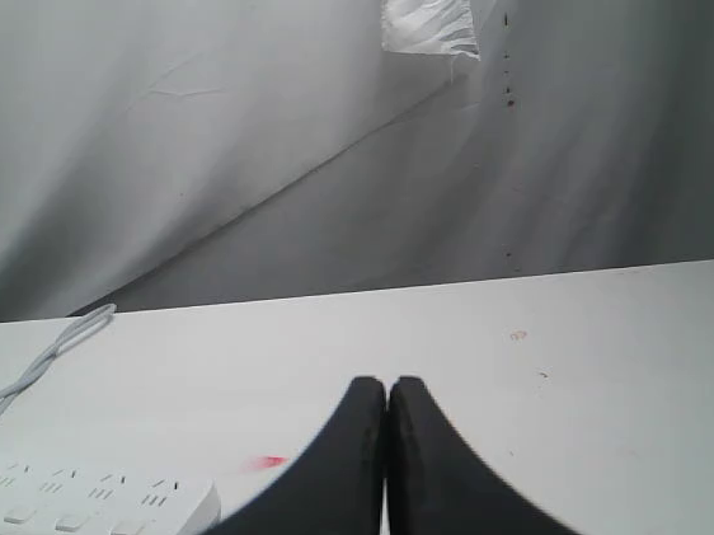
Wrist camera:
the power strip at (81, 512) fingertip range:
0.350 m
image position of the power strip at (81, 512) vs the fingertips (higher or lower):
lower
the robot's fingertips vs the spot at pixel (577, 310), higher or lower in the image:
lower
